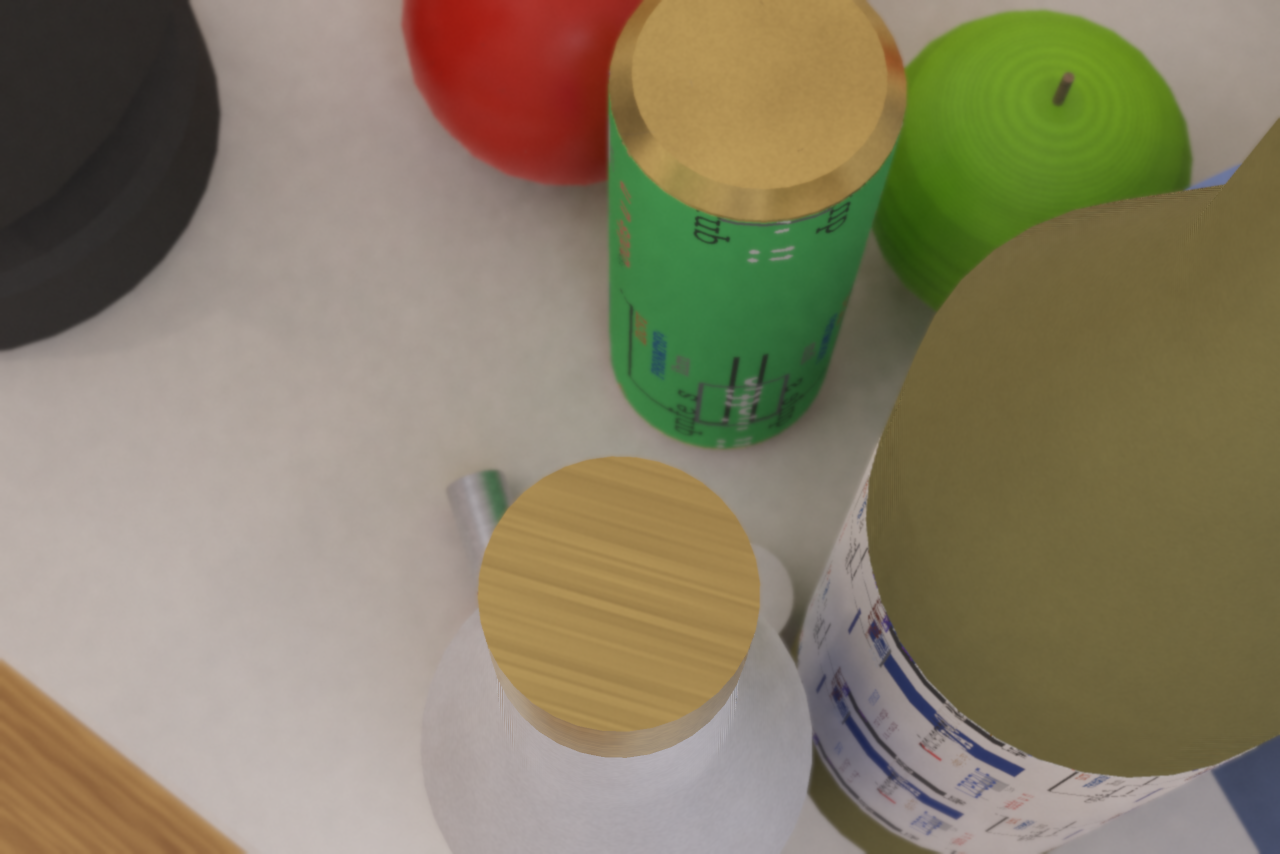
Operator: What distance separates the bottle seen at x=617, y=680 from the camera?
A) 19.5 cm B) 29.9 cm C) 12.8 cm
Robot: A) 19.5 cm
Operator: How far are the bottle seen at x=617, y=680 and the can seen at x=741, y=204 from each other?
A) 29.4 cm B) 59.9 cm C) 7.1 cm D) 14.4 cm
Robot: D) 14.4 cm
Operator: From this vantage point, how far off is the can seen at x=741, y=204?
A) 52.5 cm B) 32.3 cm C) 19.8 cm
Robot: B) 32.3 cm
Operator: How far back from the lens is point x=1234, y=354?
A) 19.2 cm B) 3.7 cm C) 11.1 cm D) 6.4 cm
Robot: A) 19.2 cm
